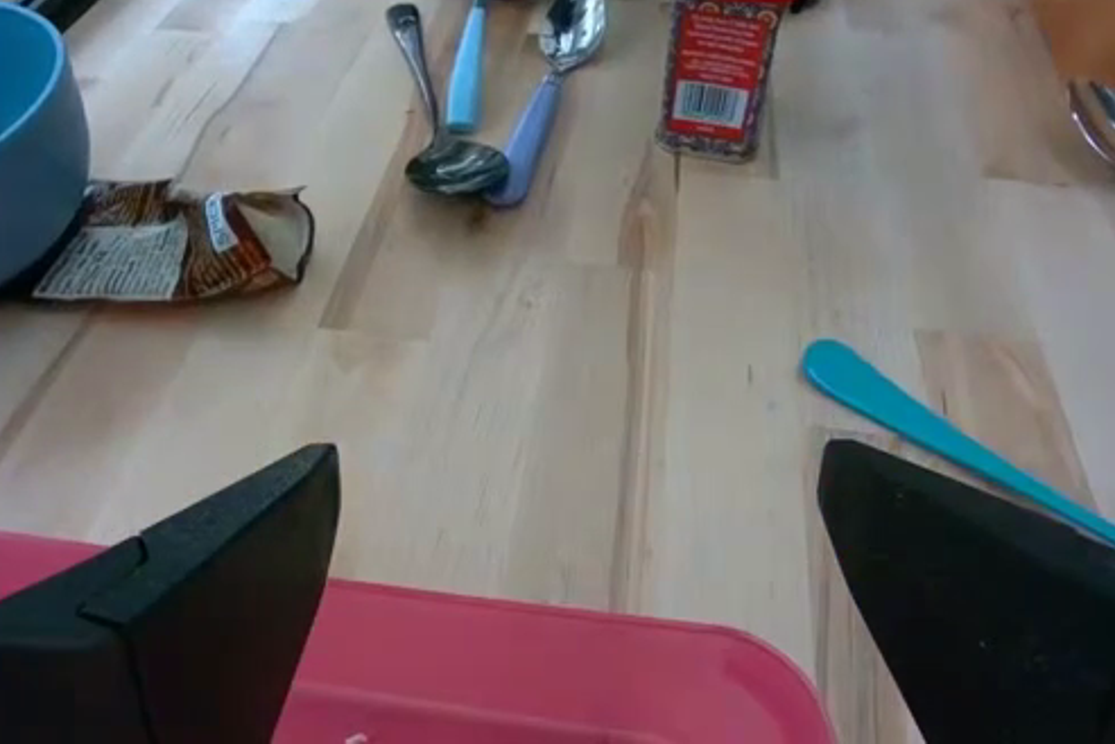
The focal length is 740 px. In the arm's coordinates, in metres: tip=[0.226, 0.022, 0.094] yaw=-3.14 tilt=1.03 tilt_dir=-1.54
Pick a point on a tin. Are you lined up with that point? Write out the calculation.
Tin: at (718, 53)
Going straight down, the gripper lands at: (575, 633)
Error right in the picture ≈ 0.069 m
Error up in the picture ≈ 0.227 m
Picture right, in the arm's axes = (cos(yaw), sin(yaw)) = (cos(-3.14), sin(-3.14)) = (-1.000, -0.002)
Picture up, in the arm's axes = (-sin(yaw), cos(yaw)) = (0.002, -1.000)
Move = error right × picture right + error up × picture up = 0.069 × (-1.000, -0.002) + 0.227 × (0.002, -1.000) = (-0.069, -0.227) m
Goal = tip + move = (0.226, 0.022) + (-0.069, -0.227) = (0.157, -0.205) m
Distance to move = √((-0.069)² + (-0.227)²) = 0.237 m
Lined up (within 0.02 m)? 0.237 ≥ 0.02, so no
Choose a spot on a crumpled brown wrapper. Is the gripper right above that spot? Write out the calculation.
Crumpled brown wrapper: at (173, 243)
Going straight down, the gripper lands at: (575, 633)
Error right in the picture ≈ -0.155 m
Error up in the picture ≈ 0.164 m
Picture right, in the arm's axes = (cos(yaw), sin(yaw)) = (cos(-3.14), sin(-3.14)) = (-1.000, -0.002)
Picture up, in the arm's axes = (-sin(yaw), cos(yaw)) = (0.002, -1.000)
Move = error right × picture right + error up × picture up = -0.155 × (-1.000, -0.002) + 0.164 × (0.002, -1.000) = (0.155, -0.164) m
Goal = tip + move = (0.226, 0.022) + (0.155, -0.164) = (0.381, -0.142) m
Distance to move = √(0.155² + (-0.164)²) = 0.226 m
Lined up (within 0.02 m)? 0.226 ≥ 0.02, so no
